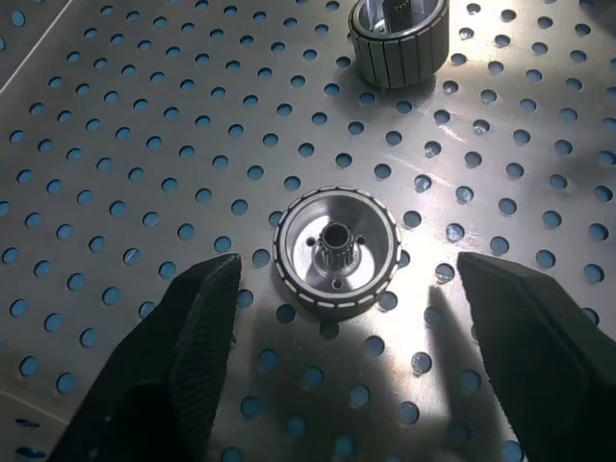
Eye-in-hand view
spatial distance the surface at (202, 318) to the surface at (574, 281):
11.4 cm
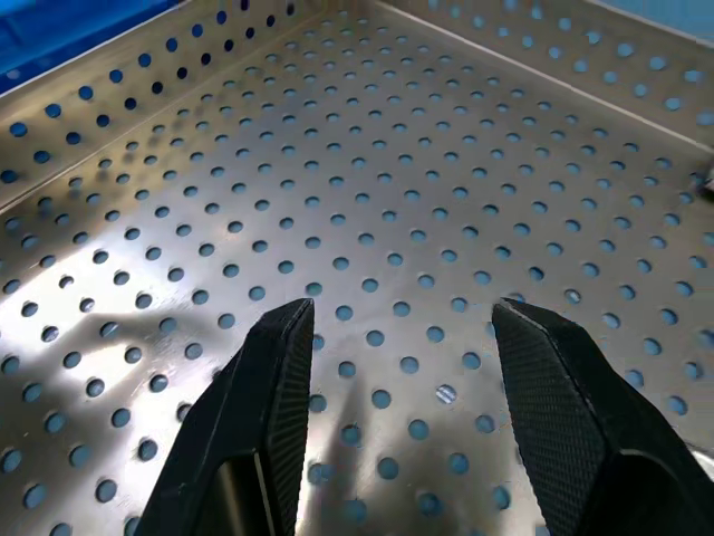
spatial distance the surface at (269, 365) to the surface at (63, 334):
12.6 cm
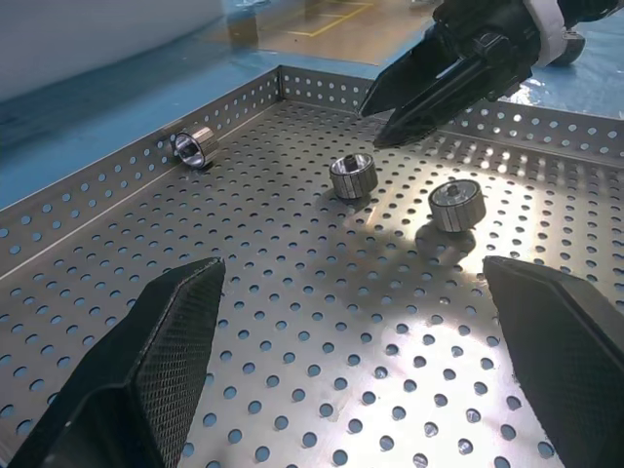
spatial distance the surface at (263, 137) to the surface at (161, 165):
10.6 cm
